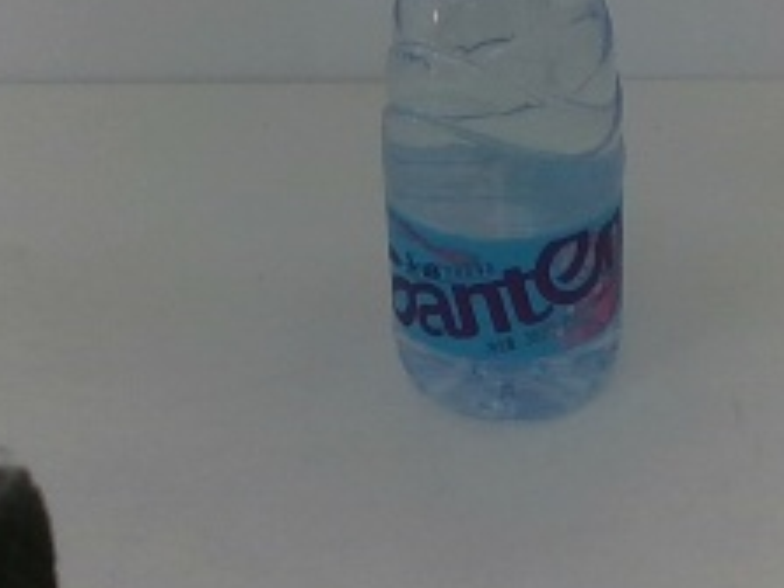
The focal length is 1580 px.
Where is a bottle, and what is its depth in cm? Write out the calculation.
Location: (505, 148)
Endpoints: (386, 106), (621, 106)
Apparent size = 621 - 386 = 235 px
Real size: about 6.3 cm
Depth = focal length * real size / apparent size = 1580 * 6.3 / 235 = 42.4 cm
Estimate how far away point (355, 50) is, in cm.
65.2
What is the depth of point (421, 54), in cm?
40.7
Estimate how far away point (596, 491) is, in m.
0.416
